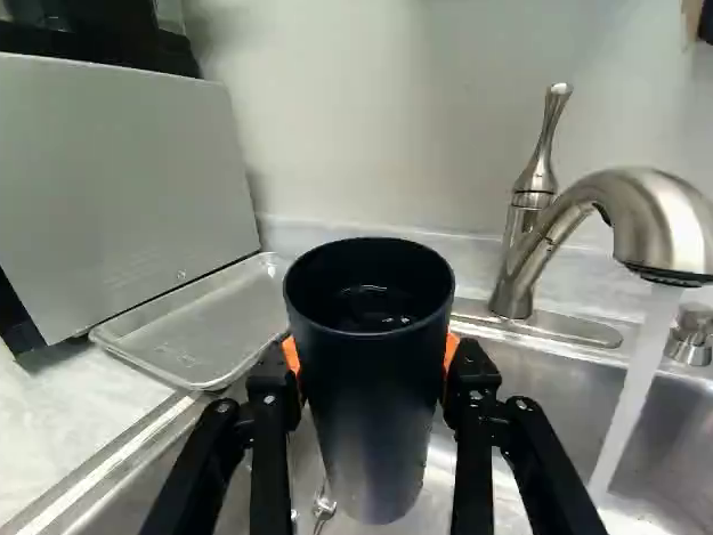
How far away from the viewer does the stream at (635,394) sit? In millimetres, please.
Roughly 142 mm from the viewpoint.

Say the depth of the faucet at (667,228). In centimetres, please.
12.5 cm or so.

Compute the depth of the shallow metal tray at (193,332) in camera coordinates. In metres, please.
I'd say 0.380 m.

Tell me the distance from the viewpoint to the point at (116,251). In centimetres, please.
Maybe 36.8 cm.

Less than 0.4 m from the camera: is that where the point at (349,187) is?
no

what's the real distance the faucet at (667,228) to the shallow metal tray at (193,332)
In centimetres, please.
Approximately 46.7 cm.

